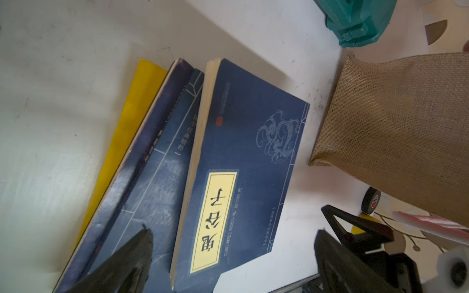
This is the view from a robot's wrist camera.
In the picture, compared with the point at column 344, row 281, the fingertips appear higher.
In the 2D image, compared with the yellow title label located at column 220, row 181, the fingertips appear lower.
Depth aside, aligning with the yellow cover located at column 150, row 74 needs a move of 6.7 cm to the left and 7.7 cm up.
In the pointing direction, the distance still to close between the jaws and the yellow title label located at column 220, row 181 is 5.3 cm.
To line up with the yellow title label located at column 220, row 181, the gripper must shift left.
